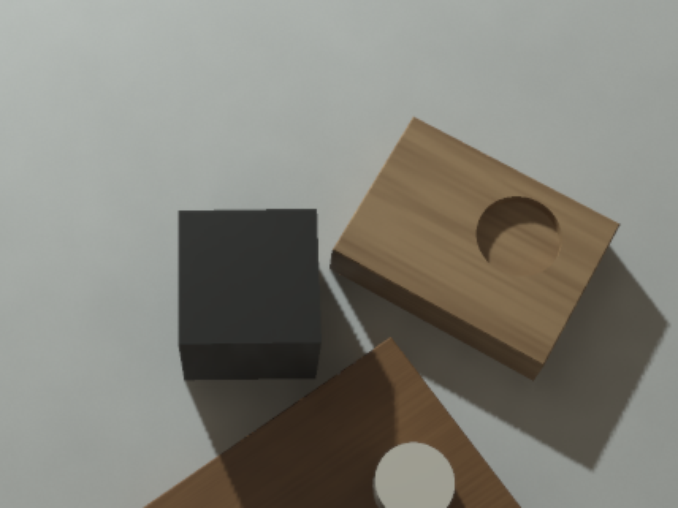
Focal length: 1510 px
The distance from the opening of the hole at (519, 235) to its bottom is 0.2 inches.
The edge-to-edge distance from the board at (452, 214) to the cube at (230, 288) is 0.2 inches.
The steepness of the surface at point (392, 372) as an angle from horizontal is 0°.
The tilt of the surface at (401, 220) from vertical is 90°.
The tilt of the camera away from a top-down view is 20°.
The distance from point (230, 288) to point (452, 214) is 3.1 inches.
